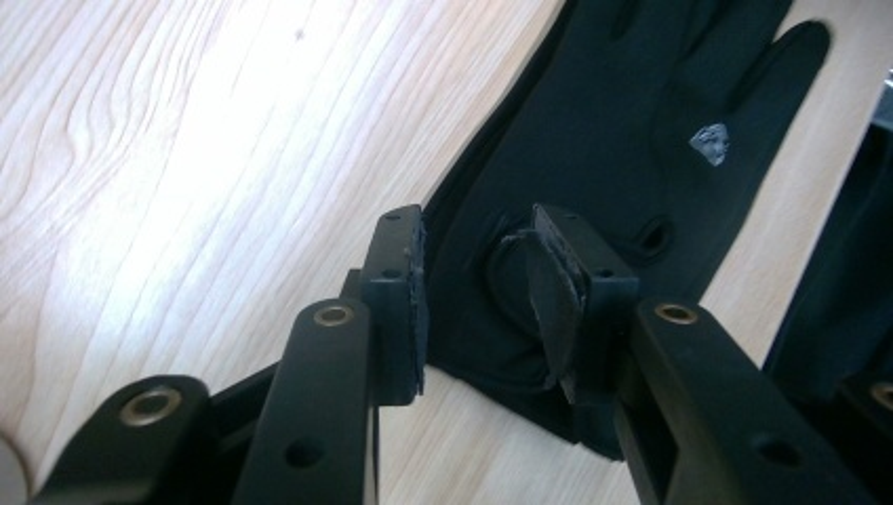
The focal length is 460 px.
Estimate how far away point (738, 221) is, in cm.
19.6
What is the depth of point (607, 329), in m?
0.084
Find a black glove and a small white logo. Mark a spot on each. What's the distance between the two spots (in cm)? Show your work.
Black glove: at (630, 137), depth ≈ 19.0 cm
Small white logo: at (710, 142), depth ≈ 19.5 cm
Offset in the image plane ≈ 3.7 cm
Depth offset = 19.5 - 19.0 = 0.5 cm
Straight-line distance = sqrt(offset in the image plane^2 + depth offset^2) = sqrt(3.7^2 + 0.5^2) = 3.7 cm
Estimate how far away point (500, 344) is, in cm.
17.6
